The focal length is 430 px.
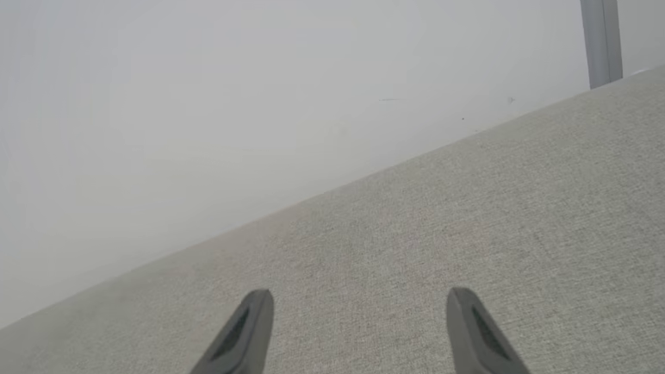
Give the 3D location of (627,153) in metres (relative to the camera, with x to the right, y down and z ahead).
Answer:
(0.207, -0.023, 0.293)

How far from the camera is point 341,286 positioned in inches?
11.74

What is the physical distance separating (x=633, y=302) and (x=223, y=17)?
517 mm

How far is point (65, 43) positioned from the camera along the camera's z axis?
565 mm

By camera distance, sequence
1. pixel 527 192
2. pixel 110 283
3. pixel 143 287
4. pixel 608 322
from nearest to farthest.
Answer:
pixel 608 322 < pixel 527 192 < pixel 143 287 < pixel 110 283

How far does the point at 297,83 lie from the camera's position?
1.894ft

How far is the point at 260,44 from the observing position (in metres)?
0.559

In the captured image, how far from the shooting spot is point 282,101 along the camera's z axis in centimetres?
58.9

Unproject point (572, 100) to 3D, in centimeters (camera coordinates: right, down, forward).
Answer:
(23.0, -8.3, 40.9)

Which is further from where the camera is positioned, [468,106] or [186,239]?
[186,239]

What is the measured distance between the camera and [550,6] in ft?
1.720

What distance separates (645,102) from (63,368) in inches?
21.81

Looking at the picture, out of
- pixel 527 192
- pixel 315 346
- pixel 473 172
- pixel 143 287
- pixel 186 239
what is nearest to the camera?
pixel 315 346

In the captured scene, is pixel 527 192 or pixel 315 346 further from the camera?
pixel 527 192

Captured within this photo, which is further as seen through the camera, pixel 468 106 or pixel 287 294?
pixel 468 106

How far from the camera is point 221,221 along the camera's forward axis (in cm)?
67.4

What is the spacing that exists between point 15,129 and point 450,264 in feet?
2.093

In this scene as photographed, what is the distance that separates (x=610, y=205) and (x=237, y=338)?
254mm

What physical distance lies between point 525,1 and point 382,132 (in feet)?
0.762

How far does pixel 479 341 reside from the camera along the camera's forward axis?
0.083m

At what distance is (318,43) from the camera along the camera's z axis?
55.5 cm

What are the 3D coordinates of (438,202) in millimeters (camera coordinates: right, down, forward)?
(84, 13, 336)

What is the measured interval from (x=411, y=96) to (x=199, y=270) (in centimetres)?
34.8
